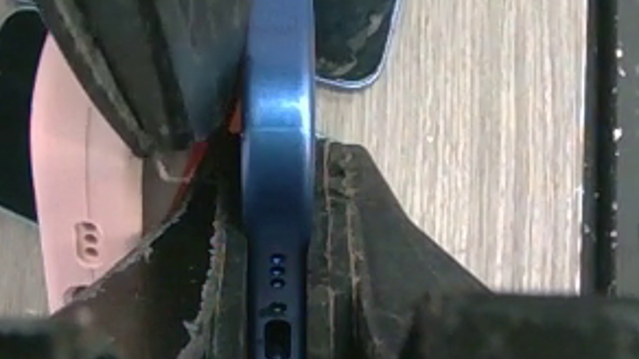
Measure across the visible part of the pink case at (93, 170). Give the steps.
Physical size ≈ 1.2 cm
Edges: (35, 177), (141, 165)
Apparent size = √((141 − 35)² + (177 − 165)²) = 107 px
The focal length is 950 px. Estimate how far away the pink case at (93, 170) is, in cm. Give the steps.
Distance from the camera = focal length × physical size / apparent size = 950 × 1.2 / 107 = 10.7 cm
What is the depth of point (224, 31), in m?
0.092
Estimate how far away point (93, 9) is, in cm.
7.3
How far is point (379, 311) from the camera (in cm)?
7.9
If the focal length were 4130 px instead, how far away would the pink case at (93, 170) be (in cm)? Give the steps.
Distance from the camera = focal length × physical size / apparent size = 4130 × 1.2 / 107 = 46.3 cm
